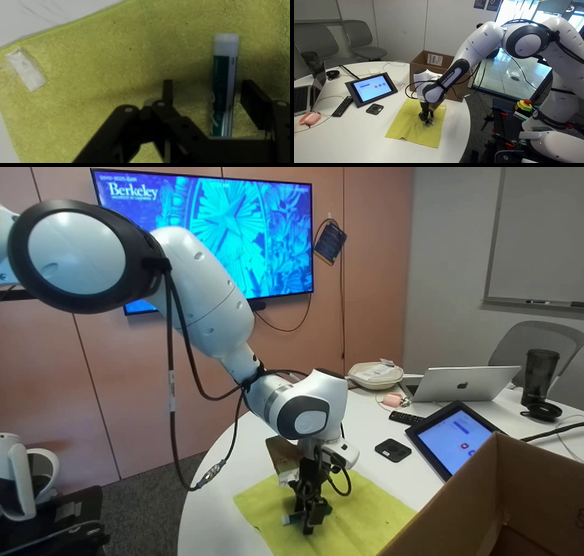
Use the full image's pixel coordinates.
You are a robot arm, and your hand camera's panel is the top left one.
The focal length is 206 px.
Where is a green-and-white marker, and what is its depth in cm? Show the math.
Position in the image: (222, 81)
Edge pixels: (212, 84), (235, 86)
Span in the image = sqrt((235 - 212)^2 + (86 - 84)^2) = 23 px
Actual span: about 1.8 cm
Depth = focal length * actual span / span in the image = 206 * 1.8 / 23 = 16.1 cm
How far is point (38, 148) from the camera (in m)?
0.186
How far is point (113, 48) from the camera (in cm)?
17.3
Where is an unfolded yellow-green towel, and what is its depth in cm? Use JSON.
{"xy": [102, 59], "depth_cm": 17.4}
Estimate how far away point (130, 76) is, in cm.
17.3
